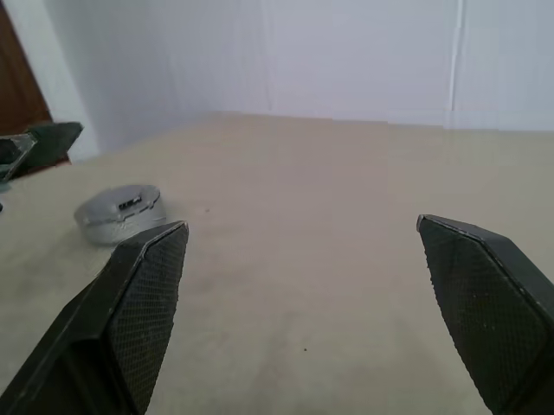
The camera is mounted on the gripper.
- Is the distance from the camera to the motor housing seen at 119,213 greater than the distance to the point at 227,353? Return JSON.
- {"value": true}
